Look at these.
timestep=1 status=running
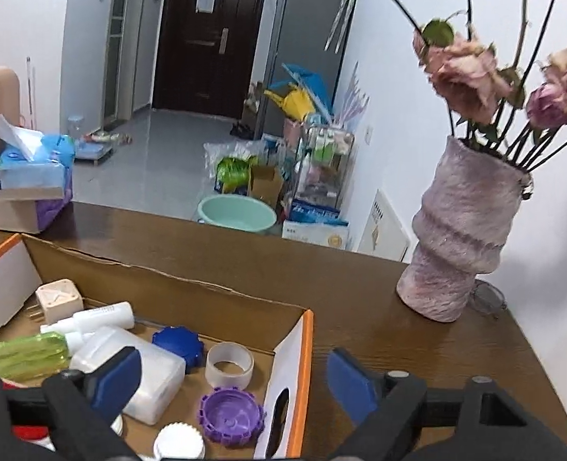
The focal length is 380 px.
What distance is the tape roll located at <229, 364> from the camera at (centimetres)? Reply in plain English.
Relative to the camera, the tape roll located at <229, 364> sits at a depth of 34.3 centimeters.
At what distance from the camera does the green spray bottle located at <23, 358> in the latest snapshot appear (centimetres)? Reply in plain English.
The distance between the lens and the green spray bottle located at <23, 358> in the latest snapshot is 27.0 centimeters.
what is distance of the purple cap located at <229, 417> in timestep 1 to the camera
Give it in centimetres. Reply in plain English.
The purple cap located at <229, 417> in timestep 1 sits 29.1 centimeters from the camera.
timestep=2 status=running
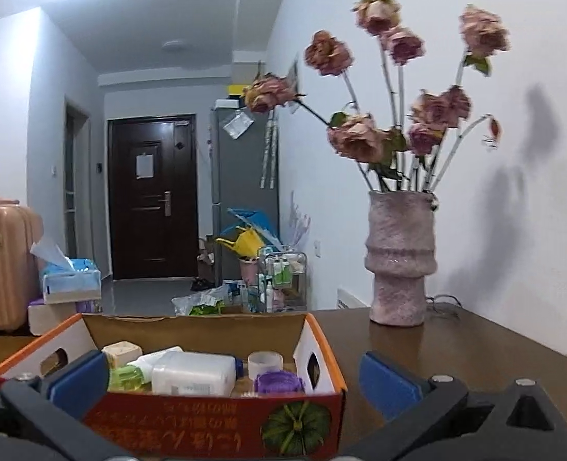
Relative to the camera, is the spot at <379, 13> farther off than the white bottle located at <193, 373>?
Yep.
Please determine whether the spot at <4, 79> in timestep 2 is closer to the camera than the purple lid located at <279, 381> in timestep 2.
Nope.
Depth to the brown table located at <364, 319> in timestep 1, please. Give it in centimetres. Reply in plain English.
The z-distance from the camera to the brown table located at <364, 319> in timestep 1 is 48.1 centimeters.
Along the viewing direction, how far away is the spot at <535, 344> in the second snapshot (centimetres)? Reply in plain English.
The camera sees the spot at <535, 344> in the second snapshot at a depth of 52.3 centimeters.
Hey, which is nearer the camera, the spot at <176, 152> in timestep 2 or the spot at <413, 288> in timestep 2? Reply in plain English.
Between the spot at <413, 288> in timestep 2 and the spot at <176, 152> in timestep 2, the nearer to the camera turns out to be the spot at <413, 288> in timestep 2.
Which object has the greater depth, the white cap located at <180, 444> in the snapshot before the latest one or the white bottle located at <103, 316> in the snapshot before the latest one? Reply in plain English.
Between the white bottle located at <103, 316> in the snapshot before the latest one and the white cap located at <180, 444> in the snapshot before the latest one, the one that lies farther from the camera is the white bottle.
